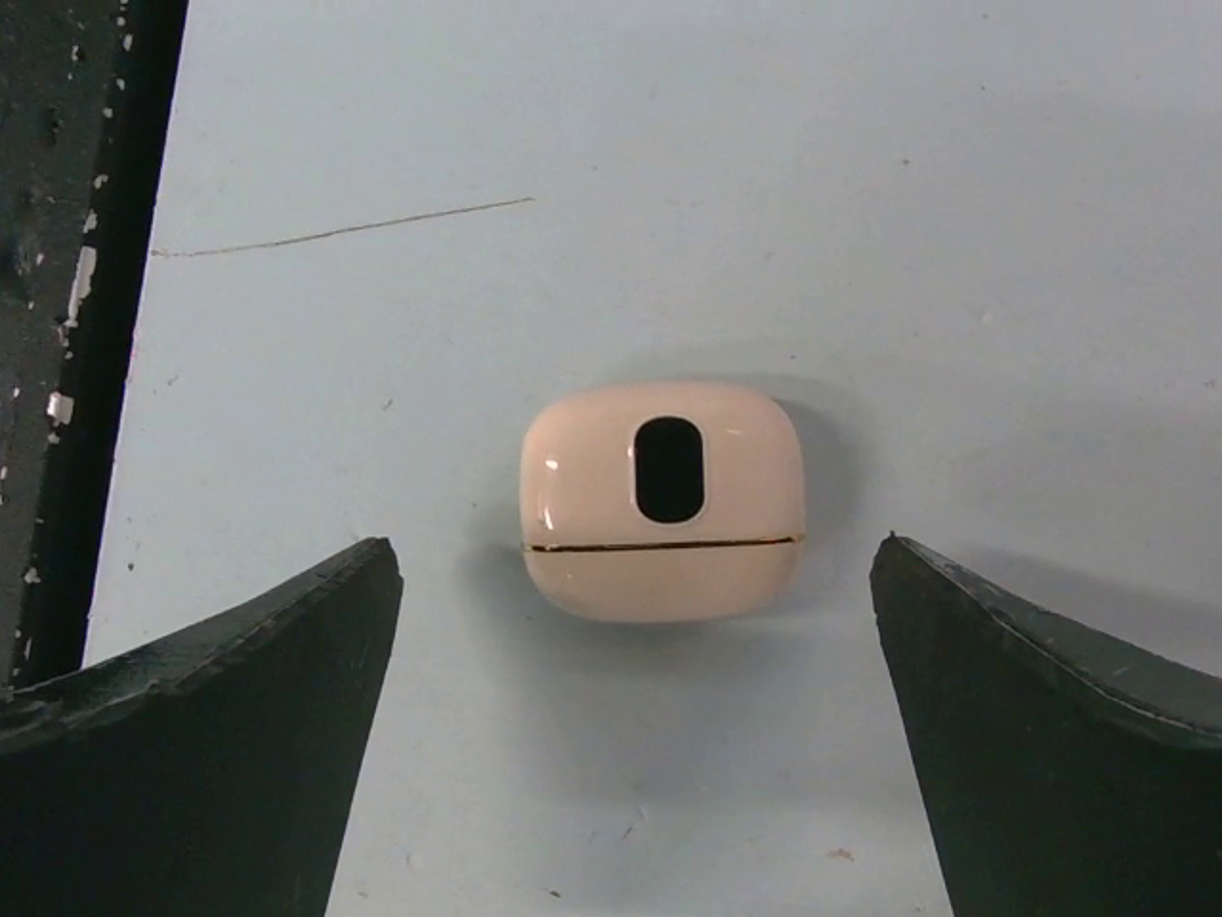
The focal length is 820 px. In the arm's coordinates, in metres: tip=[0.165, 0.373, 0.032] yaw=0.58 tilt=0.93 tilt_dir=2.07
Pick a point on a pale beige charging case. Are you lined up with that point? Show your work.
Pale beige charging case: pixel (661, 476)
Spot straight below the gripper: (634, 556)
Error right in the picture ≈ 0.005 m
Error up in the picture ≈ 0.015 m
Picture right, in the arm's axes = (cos(yaw), sin(yaw)) = (cos(0.58), sin(0.58)) = (0.836, 0.548)
Picture up, in the arm's axes = (-sin(yaw), cos(yaw)) = (-0.548, 0.836)
Move = error right × picture right + error up × picture up = 0.005 × (0.836, 0.548) + 0.015 × (-0.548, 0.836) = (-0.004, 0.015) m
Goal = tip + move = (0.165, 0.373) + (-0.004, 0.015) = (0.161, 0.388) m
Distance to move = √((-0.004)² + 0.015²) = 0.016 m
Lined up (within 0.02 m)? 0.016 < 0.02, so yes
